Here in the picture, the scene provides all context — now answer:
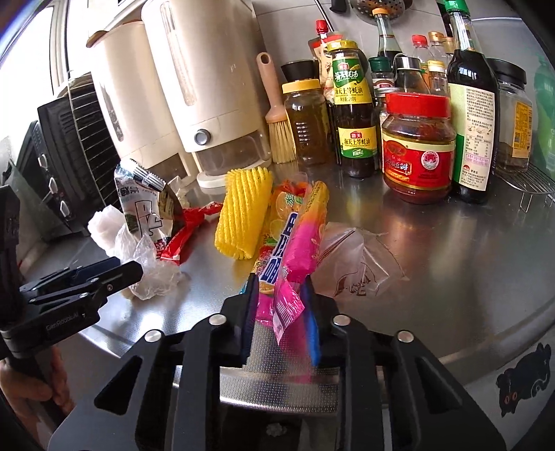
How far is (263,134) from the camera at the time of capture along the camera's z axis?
34.3 centimetres

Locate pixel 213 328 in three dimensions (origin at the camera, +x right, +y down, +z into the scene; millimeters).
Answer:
(-24, 37, 70)

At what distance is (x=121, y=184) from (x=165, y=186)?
0.052 metres

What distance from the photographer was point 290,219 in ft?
0.646

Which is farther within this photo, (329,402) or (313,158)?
(313,158)

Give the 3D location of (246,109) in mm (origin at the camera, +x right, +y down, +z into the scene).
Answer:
(-49, -188, 300)

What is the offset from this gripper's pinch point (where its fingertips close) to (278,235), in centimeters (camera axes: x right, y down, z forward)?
(0.0, -3.0, 5.8)

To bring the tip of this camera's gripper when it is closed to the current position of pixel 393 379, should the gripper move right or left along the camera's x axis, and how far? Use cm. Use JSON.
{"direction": "right", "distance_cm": 3.9}

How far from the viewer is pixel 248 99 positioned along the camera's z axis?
296mm

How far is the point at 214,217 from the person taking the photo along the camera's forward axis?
267mm

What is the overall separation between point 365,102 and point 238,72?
0.648 feet

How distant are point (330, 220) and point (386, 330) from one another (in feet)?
0.402

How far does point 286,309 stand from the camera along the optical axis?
10.3 cm

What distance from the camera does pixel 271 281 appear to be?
146 mm

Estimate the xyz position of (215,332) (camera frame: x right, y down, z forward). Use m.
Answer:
(-0.023, 0.039, 0.070)

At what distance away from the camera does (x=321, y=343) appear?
0.222ft

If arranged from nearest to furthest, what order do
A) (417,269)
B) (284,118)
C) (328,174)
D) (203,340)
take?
(203,340)
(417,269)
(328,174)
(284,118)

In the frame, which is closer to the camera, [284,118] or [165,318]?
[165,318]

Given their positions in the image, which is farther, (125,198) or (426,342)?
(125,198)

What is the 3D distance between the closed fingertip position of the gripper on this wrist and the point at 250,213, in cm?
7.6

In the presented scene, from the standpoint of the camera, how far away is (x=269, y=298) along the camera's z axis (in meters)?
0.135

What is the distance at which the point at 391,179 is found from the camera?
0.647ft

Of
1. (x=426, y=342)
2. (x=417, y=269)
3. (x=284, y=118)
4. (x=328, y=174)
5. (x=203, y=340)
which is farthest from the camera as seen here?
(x=284, y=118)

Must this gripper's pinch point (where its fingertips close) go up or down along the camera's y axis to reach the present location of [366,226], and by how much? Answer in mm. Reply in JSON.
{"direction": "up", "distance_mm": 38}

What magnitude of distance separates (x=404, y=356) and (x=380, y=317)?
0.212 ft

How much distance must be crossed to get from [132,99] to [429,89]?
0.507m

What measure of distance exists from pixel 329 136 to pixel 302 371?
30.9 centimetres
